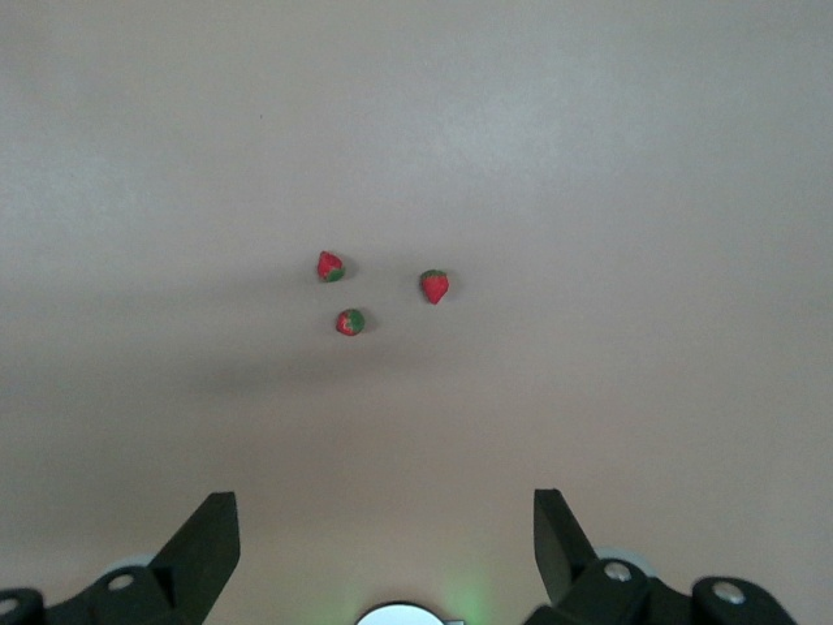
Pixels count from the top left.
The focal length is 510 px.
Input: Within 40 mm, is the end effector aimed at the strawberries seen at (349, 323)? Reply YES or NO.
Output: NO
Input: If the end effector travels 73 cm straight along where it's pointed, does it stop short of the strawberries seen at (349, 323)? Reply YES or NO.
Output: NO
